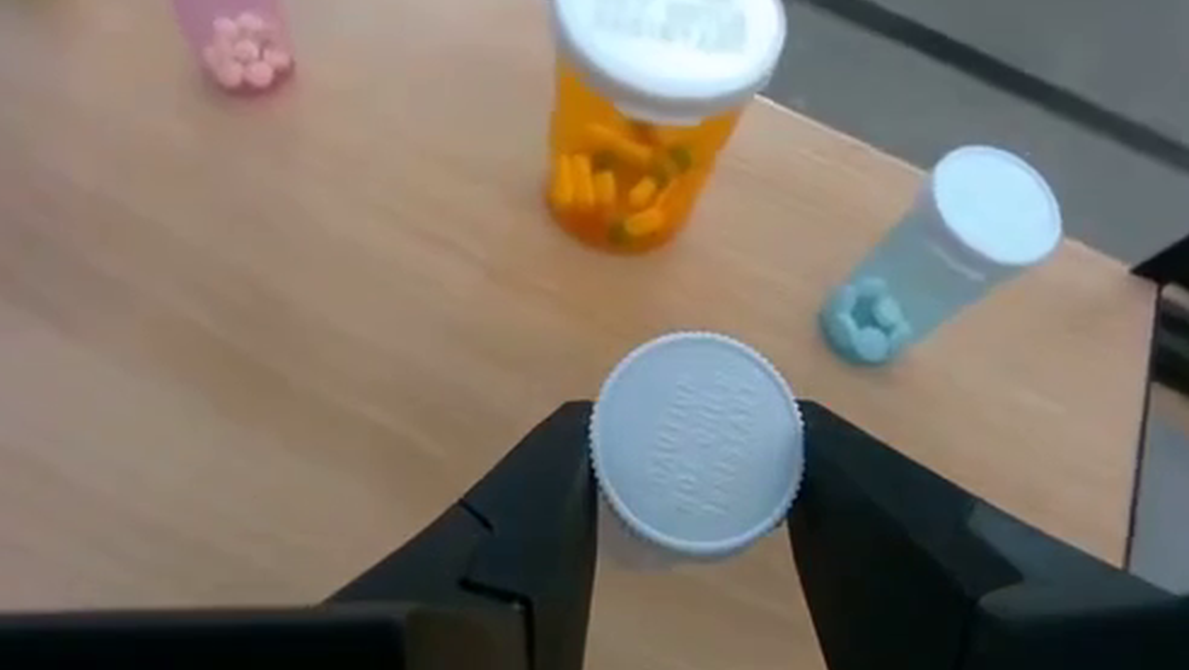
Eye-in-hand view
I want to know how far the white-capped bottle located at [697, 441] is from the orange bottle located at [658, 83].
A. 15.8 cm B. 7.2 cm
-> B
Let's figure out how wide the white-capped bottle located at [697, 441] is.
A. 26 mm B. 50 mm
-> A
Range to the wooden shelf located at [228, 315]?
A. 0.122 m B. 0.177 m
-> B
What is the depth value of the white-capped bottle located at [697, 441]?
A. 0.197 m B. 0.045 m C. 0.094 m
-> C
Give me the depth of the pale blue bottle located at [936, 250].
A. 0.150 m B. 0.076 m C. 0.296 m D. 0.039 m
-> A
